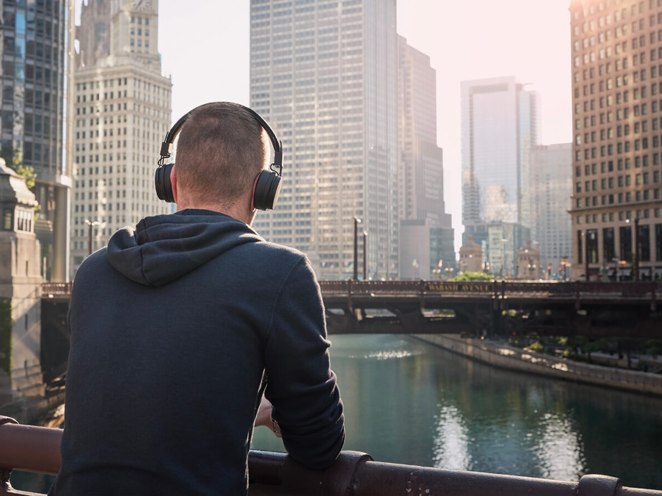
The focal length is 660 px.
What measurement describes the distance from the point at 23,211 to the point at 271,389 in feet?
124

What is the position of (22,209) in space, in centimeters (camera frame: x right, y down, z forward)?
(-1687, -210, 3585)

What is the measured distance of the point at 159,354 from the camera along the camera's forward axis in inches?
80.4

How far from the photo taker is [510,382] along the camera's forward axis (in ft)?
191

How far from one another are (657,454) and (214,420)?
124 feet

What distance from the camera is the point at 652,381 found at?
160ft

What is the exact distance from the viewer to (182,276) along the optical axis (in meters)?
2.11

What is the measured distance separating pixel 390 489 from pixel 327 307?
32.9 meters

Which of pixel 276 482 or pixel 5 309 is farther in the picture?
pixel 5 309

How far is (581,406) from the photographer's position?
150 ft

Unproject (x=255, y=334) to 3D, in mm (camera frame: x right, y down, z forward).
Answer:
(-241, 278, 2119)

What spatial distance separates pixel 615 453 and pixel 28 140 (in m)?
54.4

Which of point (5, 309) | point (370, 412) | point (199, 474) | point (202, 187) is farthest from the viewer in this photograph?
point (370, 412)

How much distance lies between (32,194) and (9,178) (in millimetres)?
1501

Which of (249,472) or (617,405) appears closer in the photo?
(249,472)

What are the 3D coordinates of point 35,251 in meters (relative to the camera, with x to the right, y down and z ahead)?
(-16.69, 0.17, 36.95)

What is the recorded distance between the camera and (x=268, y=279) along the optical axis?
2.10 meters

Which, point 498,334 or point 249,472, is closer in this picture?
point 249,472

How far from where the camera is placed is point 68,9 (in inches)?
2603

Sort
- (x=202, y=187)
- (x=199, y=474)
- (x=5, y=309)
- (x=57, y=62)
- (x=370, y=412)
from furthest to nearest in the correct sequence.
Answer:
(x=57, y=62), (x=370, y=412), (x=5, y=309), (x=202, y=187), (x=199, y=474)

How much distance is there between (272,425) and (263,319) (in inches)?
28.3

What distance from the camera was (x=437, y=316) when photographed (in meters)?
39.7

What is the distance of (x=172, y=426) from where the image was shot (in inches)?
79.1
